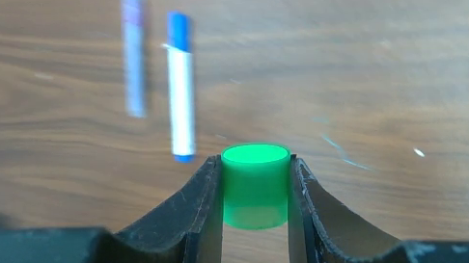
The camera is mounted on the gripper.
Input: Going from the top of the image toward the bottom, which do you get to later: the green cap at (255,168) or the blue cap at (178,20)?
Output: the green cap
Input: If a grayscale depth render shows close things white and distant things black, which would be whiter, the green cap at (255,168) or the blue cap at (178,20)?
Output: the green cap
Input: To grab the blue cap at (178,20) from the side while staying clear of the green cap at (255,168), approach from its left or right side, camera's view?
Output: left
Input: If the blue cap at (178,20) gets picked up only if it is not farther from the camera than the green cap at (255,168), does the blue cap at (178,20) get picked up?
Output: no
Input: For the green cap at (255,168) to have a smaller x coordinate than the blue cap at (178,20), which way must the x-axis increase across the image: right or left?
Output: left
Input: In a Cartesian frame with y pointing up over the image, would subtracting the y of the green cap at (255,168) from the y of the blue cap at (178,20) give a positive or negative number?
Output: positive
